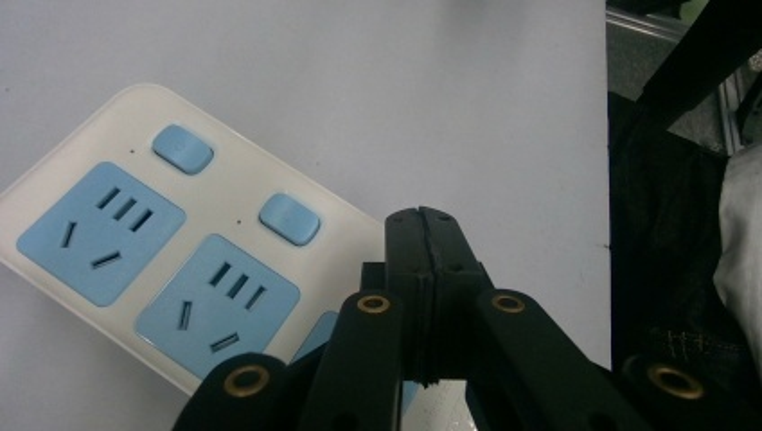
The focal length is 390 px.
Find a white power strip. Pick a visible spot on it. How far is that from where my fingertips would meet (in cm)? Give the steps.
Where the fingertips would meet: pixel (414, 241), depth ≈ 11.4 cm
White power strip: pixel (191, 246), depth ≈ 11.6 cm
Forward = object depth - fingertip depth = 11.6 - 11.4 = 0.2 cm
Right of the fingertips ≈ -6.6 cm
Down from the fingertips ≈ 0.2 cm
Straight-line distance = sqrt(forward^2 + right^2 + down^2) = sqrt(0.2^2 + (-6.6)^2 + 0.2^2) = 6.6 cm
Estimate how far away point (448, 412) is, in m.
0.10
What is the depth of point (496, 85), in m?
0.19
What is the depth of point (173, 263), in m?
0.11
